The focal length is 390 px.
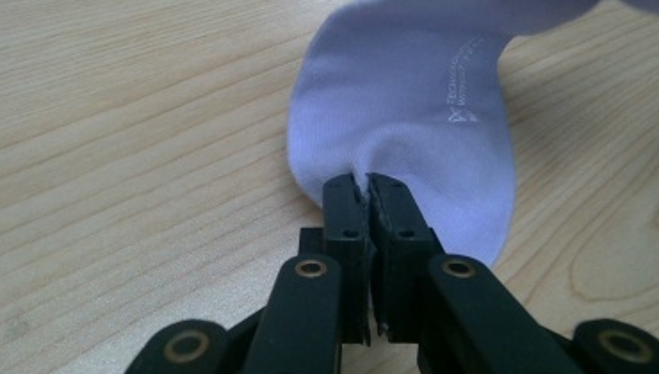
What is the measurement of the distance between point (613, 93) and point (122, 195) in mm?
188

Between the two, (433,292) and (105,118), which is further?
(105,118)

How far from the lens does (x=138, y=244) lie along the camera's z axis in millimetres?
111

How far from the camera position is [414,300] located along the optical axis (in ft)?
0.25

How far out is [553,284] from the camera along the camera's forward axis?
11.8 cm

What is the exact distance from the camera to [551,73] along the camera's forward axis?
0.520ft

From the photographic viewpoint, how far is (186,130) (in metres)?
0.13

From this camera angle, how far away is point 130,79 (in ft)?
0.45

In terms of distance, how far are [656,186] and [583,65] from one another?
0.06 meters

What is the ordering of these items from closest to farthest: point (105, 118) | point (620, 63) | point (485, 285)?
point (485, 285)
point (105, 118)
point (620, 63)

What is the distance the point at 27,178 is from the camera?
0.384ft

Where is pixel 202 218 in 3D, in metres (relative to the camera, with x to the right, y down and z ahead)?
(-0.039, 0.010, 0.117)

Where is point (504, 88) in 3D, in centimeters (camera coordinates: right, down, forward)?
(6.9, -3.9, 15.3)

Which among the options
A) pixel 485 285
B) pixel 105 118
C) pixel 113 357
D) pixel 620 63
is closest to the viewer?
pixel 485 285

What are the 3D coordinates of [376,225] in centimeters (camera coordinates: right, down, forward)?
(1.0, 0.8, 8.4)

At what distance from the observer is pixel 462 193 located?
0.11 meters

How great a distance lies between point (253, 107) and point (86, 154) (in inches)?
2.23

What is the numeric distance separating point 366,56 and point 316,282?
0.262 ft

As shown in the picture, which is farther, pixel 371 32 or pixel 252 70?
pixel 252 70

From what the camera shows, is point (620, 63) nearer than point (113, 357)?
No

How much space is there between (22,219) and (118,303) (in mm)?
41

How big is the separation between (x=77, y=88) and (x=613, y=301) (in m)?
0.19

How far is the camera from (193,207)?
0.12 m
